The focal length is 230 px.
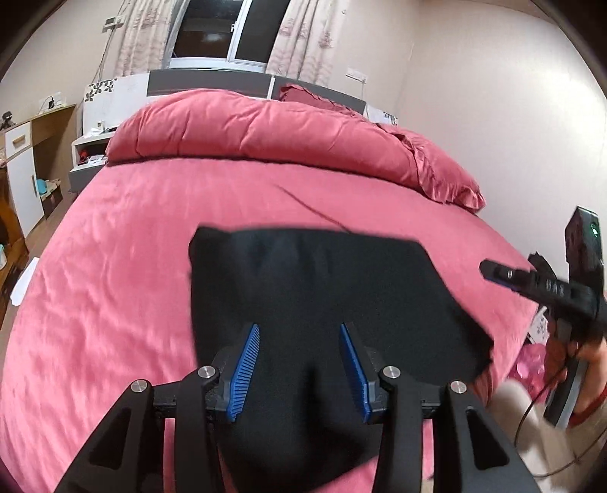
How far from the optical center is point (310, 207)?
0.467m

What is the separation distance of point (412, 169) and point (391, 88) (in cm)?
199.5

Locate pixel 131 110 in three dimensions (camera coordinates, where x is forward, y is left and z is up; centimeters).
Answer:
(108.6, 121.9, 112.8)

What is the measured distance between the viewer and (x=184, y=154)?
0.580 meters

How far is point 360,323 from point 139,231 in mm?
340

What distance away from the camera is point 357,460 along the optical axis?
0.116m

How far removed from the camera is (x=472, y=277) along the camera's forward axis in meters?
0.444

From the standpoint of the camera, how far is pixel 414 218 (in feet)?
1.961

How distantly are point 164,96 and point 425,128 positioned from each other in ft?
7.718

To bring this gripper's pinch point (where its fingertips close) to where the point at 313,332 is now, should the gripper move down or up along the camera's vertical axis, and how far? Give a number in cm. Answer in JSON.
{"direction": "down", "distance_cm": 2.2}

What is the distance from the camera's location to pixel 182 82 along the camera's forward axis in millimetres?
1148

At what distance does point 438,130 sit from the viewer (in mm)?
1661

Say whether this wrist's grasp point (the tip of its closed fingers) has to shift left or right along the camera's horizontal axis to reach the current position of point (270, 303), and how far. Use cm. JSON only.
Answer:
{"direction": "left", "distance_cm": 2.4}

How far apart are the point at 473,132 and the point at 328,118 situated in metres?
1.645

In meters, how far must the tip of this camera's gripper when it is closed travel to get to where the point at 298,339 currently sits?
0.056

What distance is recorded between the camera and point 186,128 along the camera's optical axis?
0.516 meters

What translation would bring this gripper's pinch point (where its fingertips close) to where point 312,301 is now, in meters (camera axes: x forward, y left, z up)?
(0.082, -0.014, 0.001)

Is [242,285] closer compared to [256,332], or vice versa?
[256,332]

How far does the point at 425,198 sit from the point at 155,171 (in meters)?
0.947

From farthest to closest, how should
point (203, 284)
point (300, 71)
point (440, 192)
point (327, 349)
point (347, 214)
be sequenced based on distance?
point (300, 71) > point (440, 192) > point (347, 214) > point (203, 284) > point (327, 349)

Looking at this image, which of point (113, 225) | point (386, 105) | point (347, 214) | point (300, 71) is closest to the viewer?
point (113, 225)

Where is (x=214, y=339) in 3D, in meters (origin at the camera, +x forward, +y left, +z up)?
(0.169, 0.066, -0.059)

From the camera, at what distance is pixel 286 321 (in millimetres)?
191

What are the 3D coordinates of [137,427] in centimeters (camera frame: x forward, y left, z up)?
(4.3, 4.7, -4.7)

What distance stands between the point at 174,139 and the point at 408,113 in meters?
2.468

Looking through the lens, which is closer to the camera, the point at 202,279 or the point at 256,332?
the point at 256,332

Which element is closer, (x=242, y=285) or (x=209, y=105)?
(x=242, y=285)
